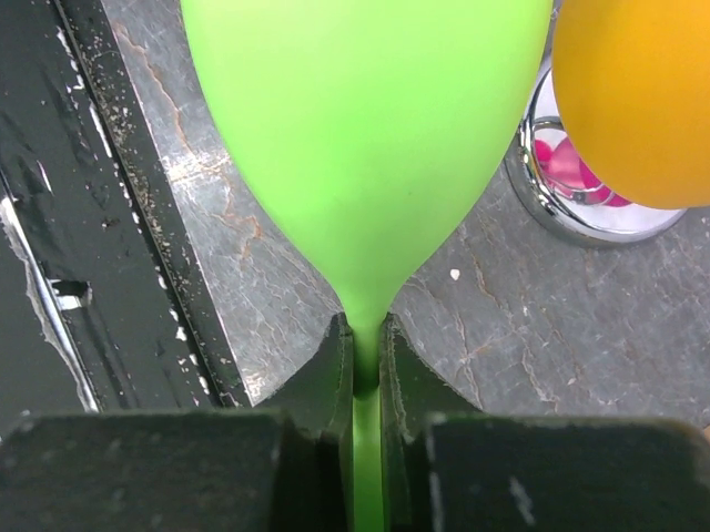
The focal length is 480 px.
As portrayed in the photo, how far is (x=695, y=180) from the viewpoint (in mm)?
114

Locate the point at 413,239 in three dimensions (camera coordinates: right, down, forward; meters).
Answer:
(0.013, -0.006, 0.104)

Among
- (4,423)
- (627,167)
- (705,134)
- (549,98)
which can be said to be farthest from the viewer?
(549,98)

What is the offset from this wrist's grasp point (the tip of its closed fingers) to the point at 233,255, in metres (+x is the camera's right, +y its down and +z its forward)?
(-0.079, -0.024, 0.148)

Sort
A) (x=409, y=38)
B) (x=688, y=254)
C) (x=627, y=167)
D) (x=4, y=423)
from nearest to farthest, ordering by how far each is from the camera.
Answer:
(x=409, y=38)
(x=627, y=167)
(x=4, y=423)
(x=688, y=254)

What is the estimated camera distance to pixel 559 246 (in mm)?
322

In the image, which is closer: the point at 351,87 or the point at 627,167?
the point at 351,87

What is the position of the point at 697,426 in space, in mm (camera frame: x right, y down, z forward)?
(246, 115, 332)

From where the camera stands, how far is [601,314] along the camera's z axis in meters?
0.325

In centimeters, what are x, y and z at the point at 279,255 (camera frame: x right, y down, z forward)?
(-4.7, -0.7, 30.0)

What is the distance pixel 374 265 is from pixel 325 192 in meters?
0.023

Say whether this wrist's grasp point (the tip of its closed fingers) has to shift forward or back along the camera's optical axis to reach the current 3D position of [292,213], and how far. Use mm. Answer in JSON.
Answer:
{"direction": "back", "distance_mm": 45}

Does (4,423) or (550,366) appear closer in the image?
(4,423)

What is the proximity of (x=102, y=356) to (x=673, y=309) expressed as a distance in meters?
0.380

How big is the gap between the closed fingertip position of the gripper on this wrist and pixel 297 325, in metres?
0.158

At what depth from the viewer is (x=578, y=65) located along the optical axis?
12.4 centimetres

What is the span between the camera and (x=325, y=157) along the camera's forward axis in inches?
3.55

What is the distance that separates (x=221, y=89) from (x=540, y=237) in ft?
0.895

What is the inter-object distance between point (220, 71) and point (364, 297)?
6.0cm

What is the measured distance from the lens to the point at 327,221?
0.101m

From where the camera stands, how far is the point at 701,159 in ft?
0.348

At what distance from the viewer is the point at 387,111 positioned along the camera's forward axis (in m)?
0.082

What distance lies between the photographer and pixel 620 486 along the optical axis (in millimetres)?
30

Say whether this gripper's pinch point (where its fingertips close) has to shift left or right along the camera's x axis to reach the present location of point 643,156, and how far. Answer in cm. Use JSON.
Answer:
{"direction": "right", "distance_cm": 6.9}

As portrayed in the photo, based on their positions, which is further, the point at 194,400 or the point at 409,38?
the point at 194,400

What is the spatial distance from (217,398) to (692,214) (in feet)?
1.153

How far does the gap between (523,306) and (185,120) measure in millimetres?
247
